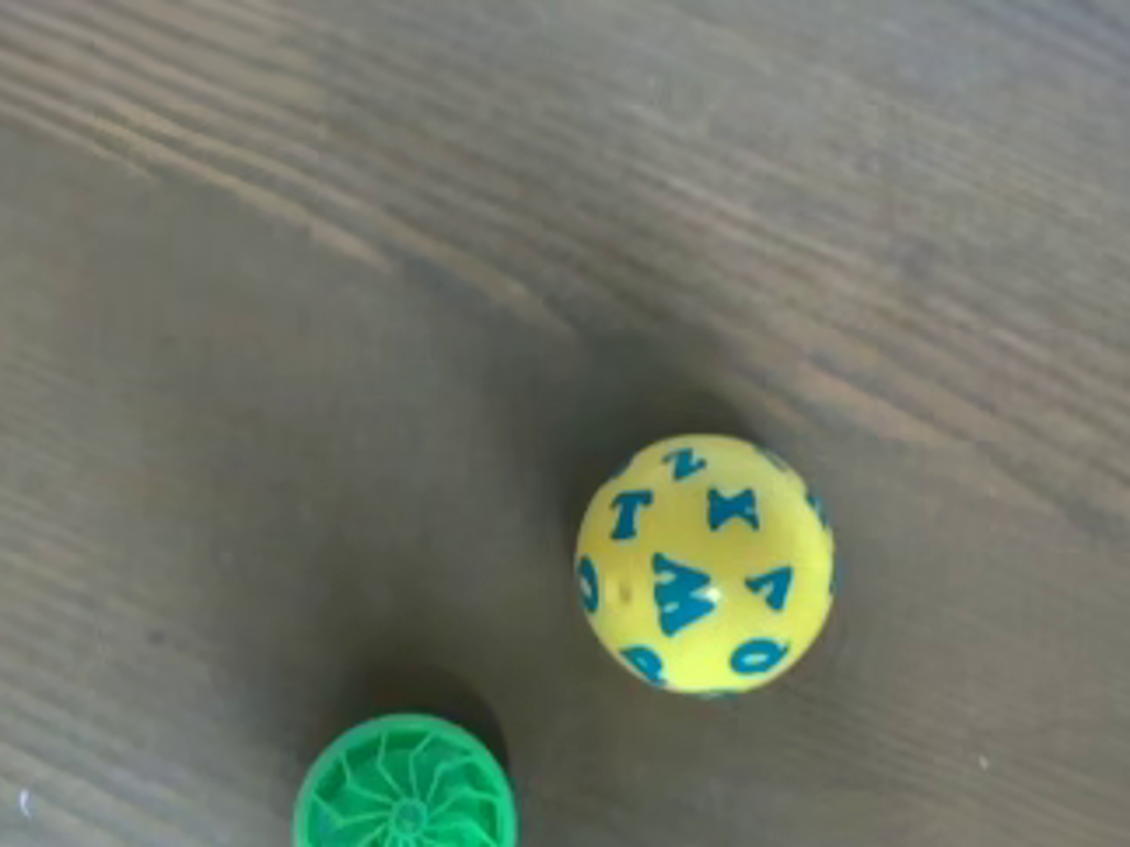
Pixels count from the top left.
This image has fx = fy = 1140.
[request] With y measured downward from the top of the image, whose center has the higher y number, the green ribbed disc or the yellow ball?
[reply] The green ribbed disc.
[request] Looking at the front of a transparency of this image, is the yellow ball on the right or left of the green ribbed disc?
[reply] Right.
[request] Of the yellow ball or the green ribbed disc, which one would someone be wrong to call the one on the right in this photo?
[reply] The green ribbed disc.
